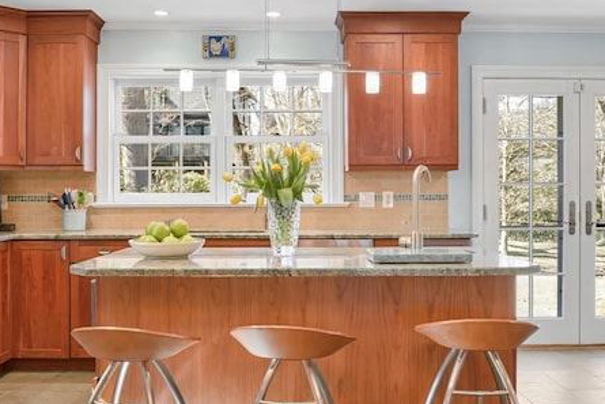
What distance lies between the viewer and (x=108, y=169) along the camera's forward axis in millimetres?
5196

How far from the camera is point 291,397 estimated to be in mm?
2801

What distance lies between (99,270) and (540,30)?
4132mm

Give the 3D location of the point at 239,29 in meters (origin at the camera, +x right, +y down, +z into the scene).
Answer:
(-0.49, -1.36, 5.19)

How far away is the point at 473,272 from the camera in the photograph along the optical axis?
8.48 ft

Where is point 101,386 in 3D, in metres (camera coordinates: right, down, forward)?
(-0.72, 0.66, 2.41)

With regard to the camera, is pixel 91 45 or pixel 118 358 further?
pixel 91 45

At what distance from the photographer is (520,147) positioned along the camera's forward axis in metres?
5.26

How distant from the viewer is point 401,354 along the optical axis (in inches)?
110

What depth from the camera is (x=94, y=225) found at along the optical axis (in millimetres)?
5155

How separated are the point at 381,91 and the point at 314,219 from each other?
1.11m

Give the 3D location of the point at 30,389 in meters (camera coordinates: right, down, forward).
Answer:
(-1.67, 1.15, 4.10)

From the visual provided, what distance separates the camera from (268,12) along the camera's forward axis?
480 centimetres

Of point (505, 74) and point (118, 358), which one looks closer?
point (118, 358)

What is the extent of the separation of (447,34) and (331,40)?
906mm

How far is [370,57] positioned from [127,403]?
3.03 m

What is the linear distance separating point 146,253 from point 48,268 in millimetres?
1954

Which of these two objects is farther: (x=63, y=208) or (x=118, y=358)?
(x=63, y=208)

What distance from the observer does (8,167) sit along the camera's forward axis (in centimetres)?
473

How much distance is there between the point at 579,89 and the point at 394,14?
5.41 feet

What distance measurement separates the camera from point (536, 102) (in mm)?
5269
